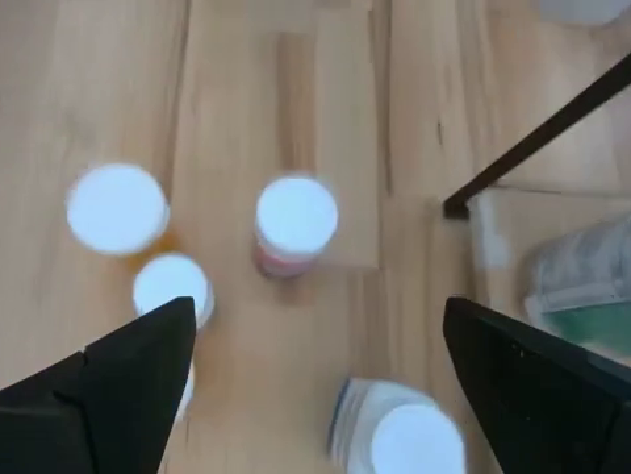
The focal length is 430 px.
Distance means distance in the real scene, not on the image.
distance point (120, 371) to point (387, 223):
9.3 inches.
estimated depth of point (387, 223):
11.3 inches.
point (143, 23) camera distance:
11.8 inches.
